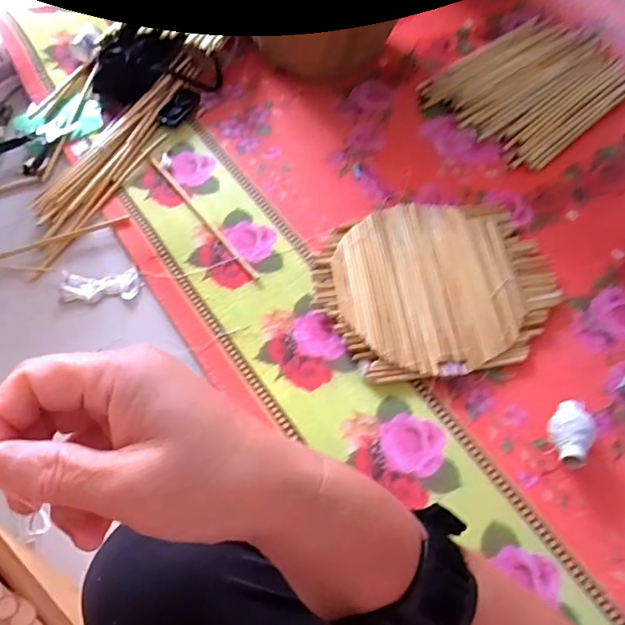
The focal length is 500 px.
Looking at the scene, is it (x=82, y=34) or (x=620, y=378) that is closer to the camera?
(x=620, y=378)

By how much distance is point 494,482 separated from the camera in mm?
736

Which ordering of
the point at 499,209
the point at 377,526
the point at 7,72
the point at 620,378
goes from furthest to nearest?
the point at 7,72, the point at 499,209, the point at 620,378, the point at 377,526

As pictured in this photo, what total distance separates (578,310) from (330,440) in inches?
18.63

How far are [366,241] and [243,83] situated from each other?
20.41 inches

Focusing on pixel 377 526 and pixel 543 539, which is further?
pixel 543 539

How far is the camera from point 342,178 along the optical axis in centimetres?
100.2

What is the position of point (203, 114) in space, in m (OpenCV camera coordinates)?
(-0.235, -0.426, 1.066)

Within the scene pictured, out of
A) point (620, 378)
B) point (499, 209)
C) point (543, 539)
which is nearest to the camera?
point (543, 539)

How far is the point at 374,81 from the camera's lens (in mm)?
1143

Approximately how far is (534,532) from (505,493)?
0.06 meters

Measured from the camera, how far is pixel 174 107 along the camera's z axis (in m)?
1.05

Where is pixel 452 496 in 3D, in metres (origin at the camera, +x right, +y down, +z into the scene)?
(0.200, 0.264, 0.721)

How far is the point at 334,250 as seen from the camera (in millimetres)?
896

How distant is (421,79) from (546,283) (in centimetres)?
57.9

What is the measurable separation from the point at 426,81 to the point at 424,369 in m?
0.70

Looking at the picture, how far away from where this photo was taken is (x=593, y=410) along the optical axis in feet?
2.56

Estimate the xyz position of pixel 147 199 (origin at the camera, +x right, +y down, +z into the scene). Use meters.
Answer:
(-0.321, -0.219, 0.958)

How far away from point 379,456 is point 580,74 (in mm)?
1004

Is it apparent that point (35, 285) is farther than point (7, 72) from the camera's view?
No

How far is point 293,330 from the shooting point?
84.2cm

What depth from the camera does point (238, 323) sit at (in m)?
0.84

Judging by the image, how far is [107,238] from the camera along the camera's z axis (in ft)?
2.98
